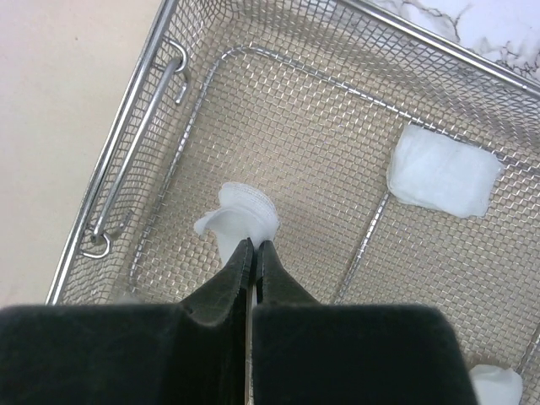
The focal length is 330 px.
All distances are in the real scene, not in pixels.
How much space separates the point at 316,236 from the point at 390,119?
10.0cm

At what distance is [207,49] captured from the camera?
23.1 cm

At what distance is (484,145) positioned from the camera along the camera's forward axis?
0.240 metres

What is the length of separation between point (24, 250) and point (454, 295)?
323mm

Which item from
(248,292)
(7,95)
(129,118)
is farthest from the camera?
(7,95)

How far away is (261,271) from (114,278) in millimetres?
184

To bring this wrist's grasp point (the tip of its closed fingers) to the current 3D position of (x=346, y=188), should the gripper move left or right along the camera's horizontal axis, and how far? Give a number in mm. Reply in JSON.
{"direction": "right", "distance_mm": 60}

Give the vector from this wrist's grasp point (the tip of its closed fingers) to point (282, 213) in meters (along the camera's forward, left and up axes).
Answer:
(0.093, -0.013, 0.014)

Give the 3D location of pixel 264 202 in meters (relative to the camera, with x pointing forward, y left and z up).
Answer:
(0.148, 0.004, 0.001)

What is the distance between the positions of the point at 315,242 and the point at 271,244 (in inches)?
4.37

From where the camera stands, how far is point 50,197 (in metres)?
0.238

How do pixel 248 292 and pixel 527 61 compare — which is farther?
pixel 527 61

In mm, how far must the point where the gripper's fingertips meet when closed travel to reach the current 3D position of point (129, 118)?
98

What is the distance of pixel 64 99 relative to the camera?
0.764 feet

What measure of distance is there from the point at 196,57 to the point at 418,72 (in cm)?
15.9

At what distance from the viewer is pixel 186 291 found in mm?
246

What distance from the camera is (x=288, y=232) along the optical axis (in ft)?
0.798

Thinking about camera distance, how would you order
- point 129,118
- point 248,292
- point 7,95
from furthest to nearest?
1. point 7,95
2. point 129,118
3. point 248,292

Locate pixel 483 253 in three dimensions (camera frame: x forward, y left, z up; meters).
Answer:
(0.247, -0.159, -0.037)

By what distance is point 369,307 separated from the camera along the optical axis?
3.3 cm

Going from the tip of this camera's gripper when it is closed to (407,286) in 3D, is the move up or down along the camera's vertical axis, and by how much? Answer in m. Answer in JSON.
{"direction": "down", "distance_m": 0.042}

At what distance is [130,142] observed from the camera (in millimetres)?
180

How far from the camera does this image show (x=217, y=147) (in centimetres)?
23.8

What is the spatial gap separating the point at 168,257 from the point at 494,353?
0.261 m

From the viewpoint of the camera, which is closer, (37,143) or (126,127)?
(126,127)

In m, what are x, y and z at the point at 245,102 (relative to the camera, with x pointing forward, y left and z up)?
(0.236, 0.020, 0.073)

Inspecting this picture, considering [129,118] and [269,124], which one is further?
[269,124]
